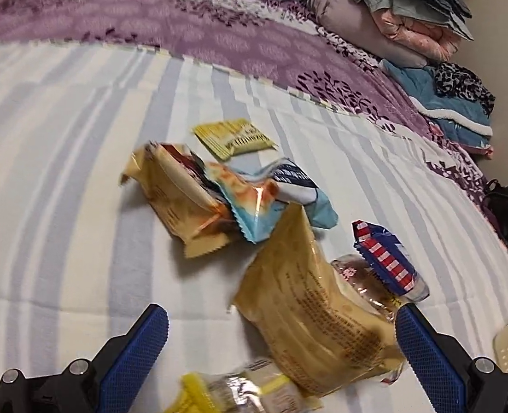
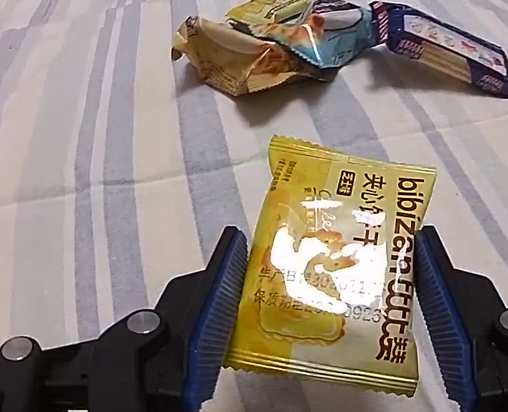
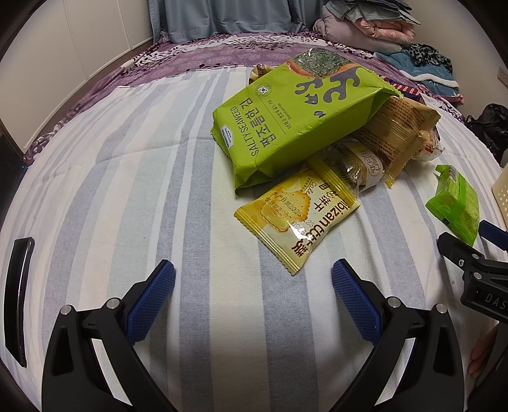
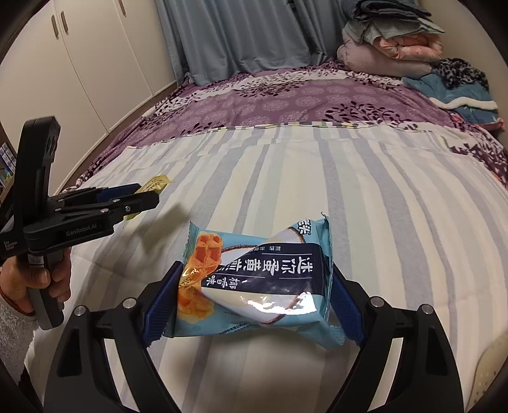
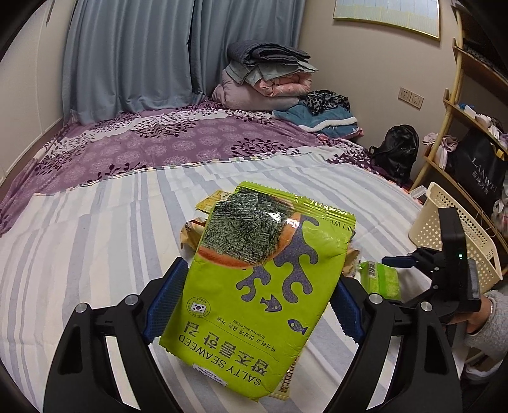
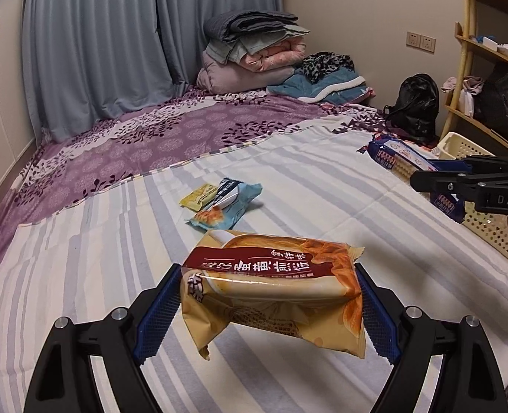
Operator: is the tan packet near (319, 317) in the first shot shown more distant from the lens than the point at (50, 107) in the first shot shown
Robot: no
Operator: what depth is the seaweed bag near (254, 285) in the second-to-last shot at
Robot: 9.5 centimeters
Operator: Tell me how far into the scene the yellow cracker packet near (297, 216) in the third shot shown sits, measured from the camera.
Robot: 11.3 centimeters
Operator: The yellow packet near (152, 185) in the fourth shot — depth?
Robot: 18.5 centimeters
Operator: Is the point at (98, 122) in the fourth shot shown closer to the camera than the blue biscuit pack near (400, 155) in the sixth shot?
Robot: no
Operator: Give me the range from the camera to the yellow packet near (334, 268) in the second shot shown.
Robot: 11.7 centimeters
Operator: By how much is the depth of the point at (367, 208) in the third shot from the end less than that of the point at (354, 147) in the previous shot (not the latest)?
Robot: 89.8 centimeters
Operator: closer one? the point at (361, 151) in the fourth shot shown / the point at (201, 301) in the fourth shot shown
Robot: the point at (201, 301) in the fourth shot shown
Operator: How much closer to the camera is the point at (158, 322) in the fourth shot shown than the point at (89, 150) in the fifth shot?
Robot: 52.9 centimeters
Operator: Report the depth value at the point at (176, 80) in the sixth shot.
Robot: 121.7 centimeters
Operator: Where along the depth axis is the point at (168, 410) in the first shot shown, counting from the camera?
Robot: 11.4 centimeters
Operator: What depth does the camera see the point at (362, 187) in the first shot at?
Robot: 31.6 centimeters
